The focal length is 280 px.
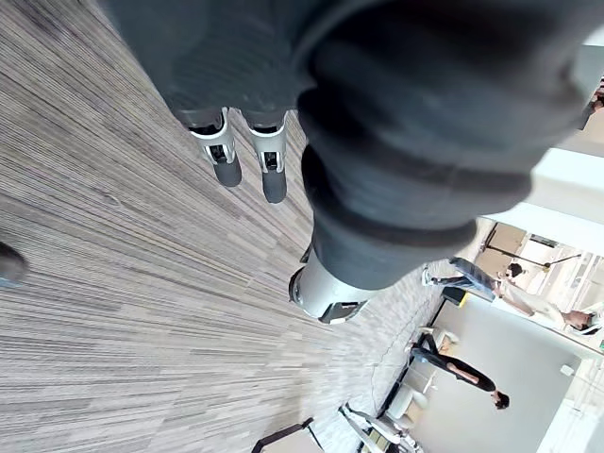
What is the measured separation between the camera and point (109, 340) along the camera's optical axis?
70.0 cm

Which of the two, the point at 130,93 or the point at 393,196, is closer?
the point at 393,196

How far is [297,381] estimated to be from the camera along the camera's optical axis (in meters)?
1.731

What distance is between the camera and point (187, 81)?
10.4cm

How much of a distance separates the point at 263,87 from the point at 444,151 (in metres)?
0.055

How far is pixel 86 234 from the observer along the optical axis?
0.563 meters

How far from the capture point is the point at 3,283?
1.604ft

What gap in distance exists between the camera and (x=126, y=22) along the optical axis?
0.274 feet

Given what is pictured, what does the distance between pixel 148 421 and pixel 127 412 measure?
0.340 ft

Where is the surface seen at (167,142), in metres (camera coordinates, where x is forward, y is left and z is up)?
(0.602, 0.301, 0.201)

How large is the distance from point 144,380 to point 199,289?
30.8cm

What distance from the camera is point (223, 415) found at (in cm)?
122.2

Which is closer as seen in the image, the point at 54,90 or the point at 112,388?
the point at 54,90

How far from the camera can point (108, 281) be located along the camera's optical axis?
0.635 metres

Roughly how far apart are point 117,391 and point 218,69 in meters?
0.967

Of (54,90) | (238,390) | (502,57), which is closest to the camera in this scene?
(502,57)

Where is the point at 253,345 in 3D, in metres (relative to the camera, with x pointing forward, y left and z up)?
(1.184, 0.234, -0.455)

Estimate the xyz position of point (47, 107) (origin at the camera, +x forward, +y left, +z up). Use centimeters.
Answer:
(44.3, 41.3, 20.5)

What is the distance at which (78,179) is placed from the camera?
1.691ft

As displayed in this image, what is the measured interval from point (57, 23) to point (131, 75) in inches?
4.56

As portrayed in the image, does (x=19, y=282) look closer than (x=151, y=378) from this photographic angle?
Yes

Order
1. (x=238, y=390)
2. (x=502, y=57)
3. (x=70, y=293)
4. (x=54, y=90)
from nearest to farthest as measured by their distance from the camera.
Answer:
(x=502, y=57) → (x=54, y=90) → (x=70, y=293) → (x=238, y=390)

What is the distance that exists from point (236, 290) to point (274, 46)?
0.958 meters
